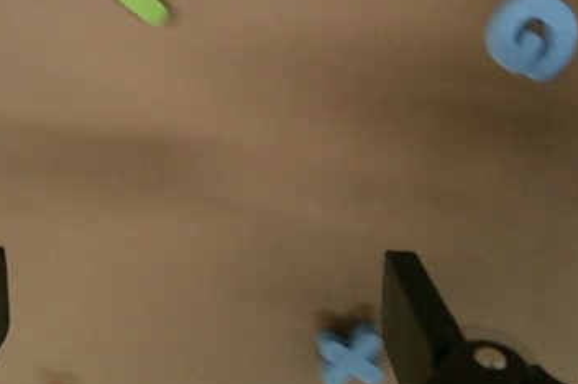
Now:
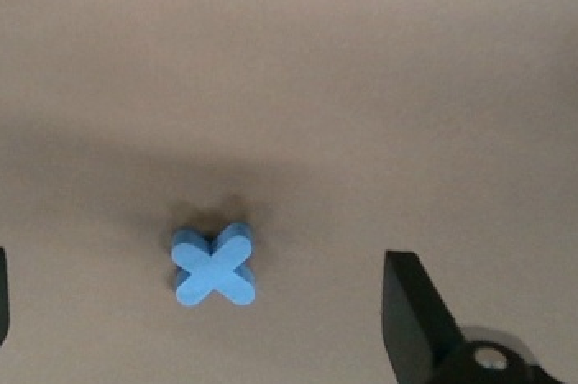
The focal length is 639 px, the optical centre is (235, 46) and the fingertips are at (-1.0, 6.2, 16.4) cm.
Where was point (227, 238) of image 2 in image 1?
[359, 335]
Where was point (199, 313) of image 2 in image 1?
out of view
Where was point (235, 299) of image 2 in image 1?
[368, 381]
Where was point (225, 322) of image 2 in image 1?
out of view
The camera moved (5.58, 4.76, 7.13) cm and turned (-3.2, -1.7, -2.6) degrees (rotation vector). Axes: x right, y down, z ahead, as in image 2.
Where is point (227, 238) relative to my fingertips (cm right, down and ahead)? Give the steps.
Same point in image 1: (359, 335)
Lens distortion: small
With the camera's turn undone = (359, 335) rotated by (3.2, 1.7, 2.6) degrees = (363, 300)
Parallax in x = 363 - 227 = 136 px
Pixels from centre = 363 - 235 = 128 px
Depth = (focal length · move right - pixels from centre · move ahead) / parallax = (639 · 5.58 - 128 · 7.13) / 136 = (3565.62 - 912.64) / 136 = 2652.98 / 136 = 19.5 cm
Right of the camera = (x - centre x) · depth / focal length = (227 - 235) · 19.5 / 639 = -0.2 cm
Down from the camera = (y - centre y) · depth / focal length = (238 - 46) · 19.5 / 639 = 5.9 cm
Offset = (right, down, depth) - fingertips = (-0.2, 5.9, 19.5) - (-1.0, 6.2, 16.4) = (0.8, -0.3, 3.1) cm
Between the fingers? no
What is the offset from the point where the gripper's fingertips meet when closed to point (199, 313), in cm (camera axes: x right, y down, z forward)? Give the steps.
Same point in image 1: out of view, so can't triangulate
Estimated depth ≈ 20.2 cm
Right of the camera = (x - centre x) · depth / focal length = (199 - 235) · 20.2 / 639 = -1.1 cm
Down from the camera = (y - centre y) · depth / focal length = (313 - 46) · 20.2 / 639 = 8.4 cm
Offset = (right, down, depth) - fingertips = (-1.1, 8.4, 20.2) - (-1.0, 6.2, 16.4) = (-0.1, 2.2, 3.8) cm
Between the fingers? no
